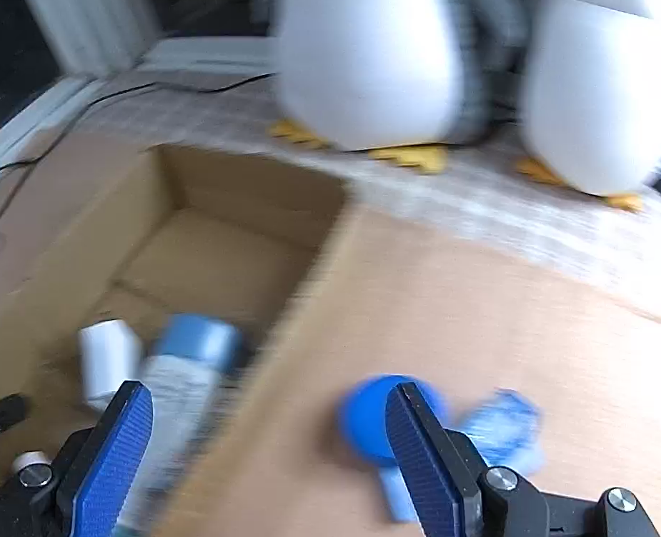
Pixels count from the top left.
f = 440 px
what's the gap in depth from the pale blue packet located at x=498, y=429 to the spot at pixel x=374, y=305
7.1 centimeters
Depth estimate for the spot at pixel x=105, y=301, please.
28.0 centimeters
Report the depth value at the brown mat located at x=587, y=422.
20.1 centimeters
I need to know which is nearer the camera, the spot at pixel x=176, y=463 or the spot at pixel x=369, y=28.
the spot at pixel x=176, y=463
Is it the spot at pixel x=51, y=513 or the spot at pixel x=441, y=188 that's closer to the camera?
the spot at pixel x=51, y=513
